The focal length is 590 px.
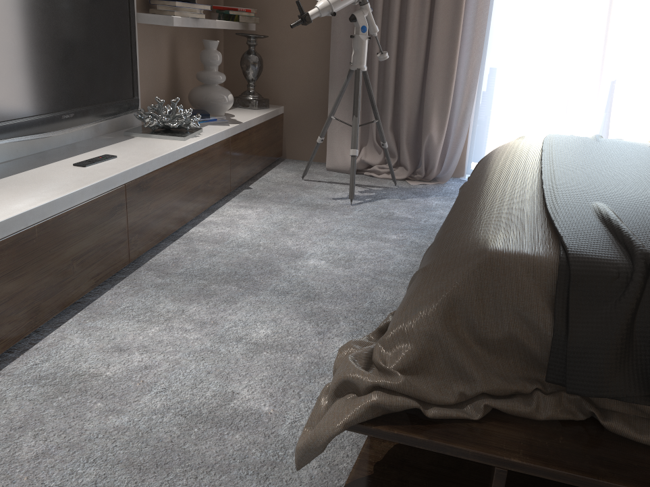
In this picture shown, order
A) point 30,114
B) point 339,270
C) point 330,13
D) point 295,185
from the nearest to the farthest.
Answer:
point 30,114 → point 339,270 → point 330,13 → point 295,185

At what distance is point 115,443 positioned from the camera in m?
1.44

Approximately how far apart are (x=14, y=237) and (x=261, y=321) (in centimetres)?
76

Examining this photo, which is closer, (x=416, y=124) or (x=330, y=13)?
(x=330, y=13)

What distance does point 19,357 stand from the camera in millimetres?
1774

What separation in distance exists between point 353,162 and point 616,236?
2371 mm

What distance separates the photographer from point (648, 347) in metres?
1.03

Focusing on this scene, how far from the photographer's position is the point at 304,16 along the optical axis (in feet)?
10.6

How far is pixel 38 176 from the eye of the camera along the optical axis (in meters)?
2.13

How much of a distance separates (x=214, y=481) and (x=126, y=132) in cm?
201

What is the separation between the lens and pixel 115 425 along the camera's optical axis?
1497mm

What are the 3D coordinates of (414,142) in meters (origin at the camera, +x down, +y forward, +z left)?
(-0.71, 4.10, -0.63)

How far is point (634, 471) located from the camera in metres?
0.99

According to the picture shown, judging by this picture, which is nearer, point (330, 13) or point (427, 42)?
point (330, 13)

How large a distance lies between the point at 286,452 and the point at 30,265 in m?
0.96

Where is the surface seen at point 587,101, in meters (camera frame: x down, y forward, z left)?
(-0.99, 3.95, -1.82)

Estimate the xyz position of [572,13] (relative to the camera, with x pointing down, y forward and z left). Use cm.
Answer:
(-154, 380, -165)

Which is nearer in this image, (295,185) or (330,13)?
(330,13)

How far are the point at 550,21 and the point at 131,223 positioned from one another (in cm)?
299

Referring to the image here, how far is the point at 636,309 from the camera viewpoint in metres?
1.03

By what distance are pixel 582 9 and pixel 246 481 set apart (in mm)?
3647

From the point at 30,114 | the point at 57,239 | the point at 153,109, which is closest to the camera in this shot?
the point at 57,239

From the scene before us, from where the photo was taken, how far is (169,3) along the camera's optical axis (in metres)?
3.10
